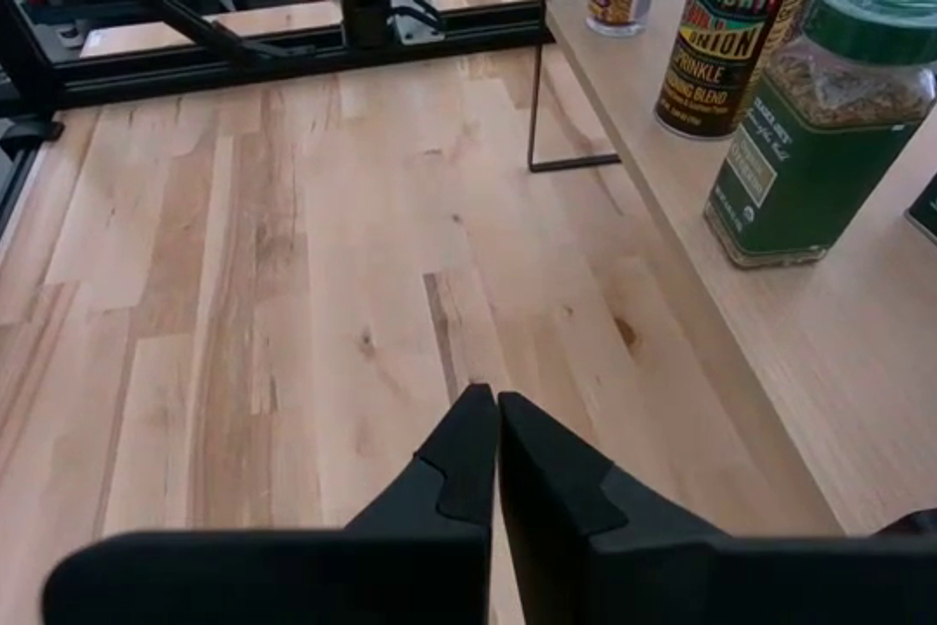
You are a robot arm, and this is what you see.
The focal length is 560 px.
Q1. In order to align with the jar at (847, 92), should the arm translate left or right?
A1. Relative to the end effector, the jar at (847, 92) falls on the right.

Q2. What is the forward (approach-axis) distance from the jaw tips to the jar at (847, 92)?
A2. For the fingertips to be even with the jar at (847, 92), the arm must advance 10 centimeters.

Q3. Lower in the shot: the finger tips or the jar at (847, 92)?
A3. In the shot, the finger tips appear lower than the jar at (847, 92).

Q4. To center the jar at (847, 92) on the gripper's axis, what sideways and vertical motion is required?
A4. Aligning the claw with the jar at (847, 92) in the gripper's own frame takes 12 centimeters right and 6 centimeters up.

